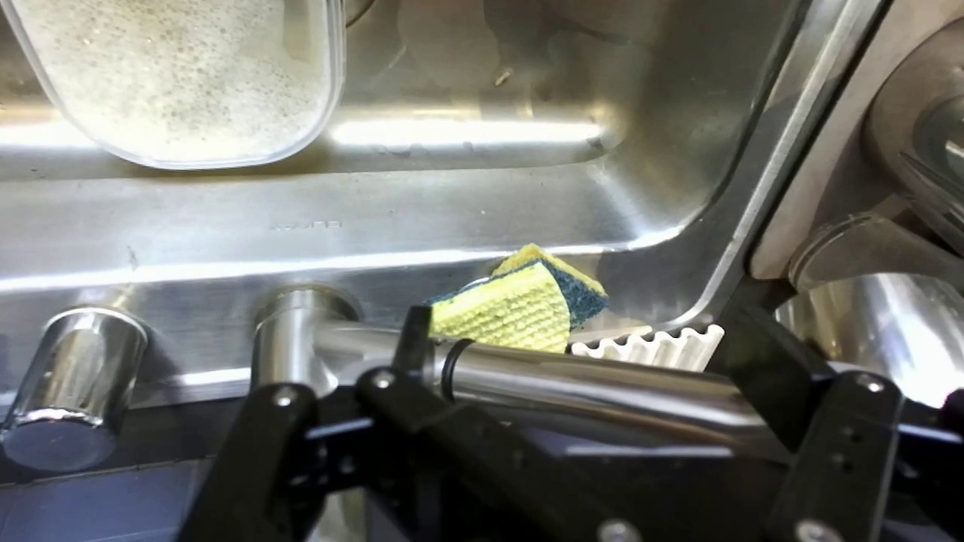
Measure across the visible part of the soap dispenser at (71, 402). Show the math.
Actual size ~ 7.8 cm
Edges: (42, 471), (111, 310)
Size in pixels = sqrt((111 - 42)**2 + (471 - 310)**2) = 175 px
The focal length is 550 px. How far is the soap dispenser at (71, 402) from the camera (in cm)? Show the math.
Distance from the camera = focal length * actual size / size in pixels = 550 * 7.8 / 175 = 24.5 cm
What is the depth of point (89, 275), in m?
0.271
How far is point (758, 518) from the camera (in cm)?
8.2
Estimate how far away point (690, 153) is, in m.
0.340
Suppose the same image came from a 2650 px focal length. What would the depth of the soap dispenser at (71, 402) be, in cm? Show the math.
Distance from the camera = focal length * actual size / size in pixels = 2650 * 7.8 / 175 = 118.1 cm
